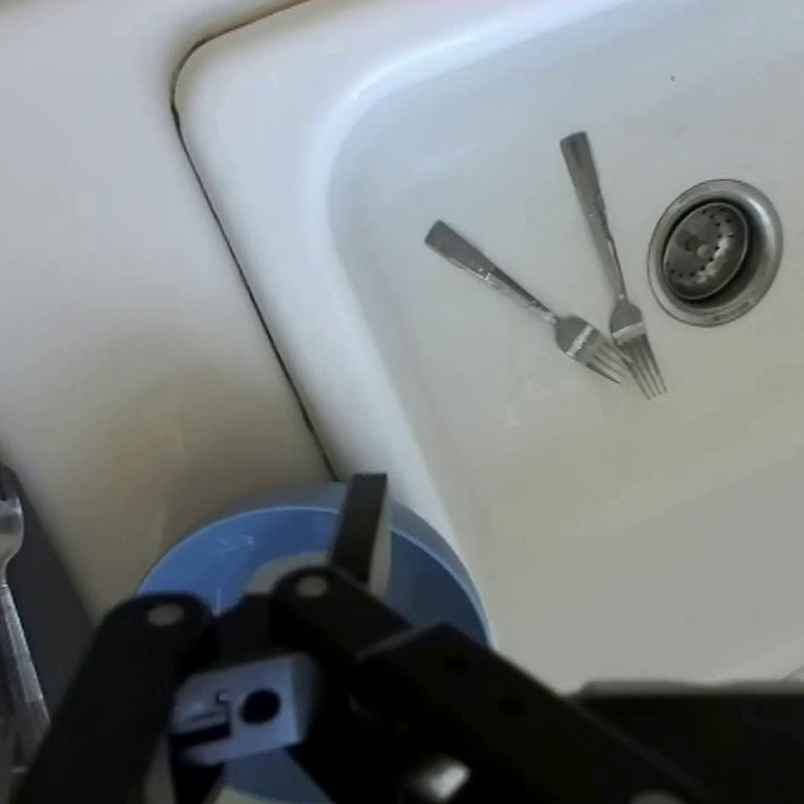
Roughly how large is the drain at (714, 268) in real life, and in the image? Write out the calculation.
Actual size ≈ 11.0 cm
Edges: (714, 181), (714, 325)
Size in the image = 325 − 181 = 144 px
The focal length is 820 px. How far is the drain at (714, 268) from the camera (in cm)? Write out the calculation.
Depth = focal length × actual size ÷ size in the image = 820 × 11.0 ÷ 144 = 62.6 cm
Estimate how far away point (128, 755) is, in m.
0.083
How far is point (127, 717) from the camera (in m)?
0.089
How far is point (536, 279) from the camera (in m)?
0.604
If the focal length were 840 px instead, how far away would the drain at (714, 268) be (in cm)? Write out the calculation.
Depth = focal length × actual size ÷ size in the image = 840 × 11.0 ÷ 144 = 64.2 cm
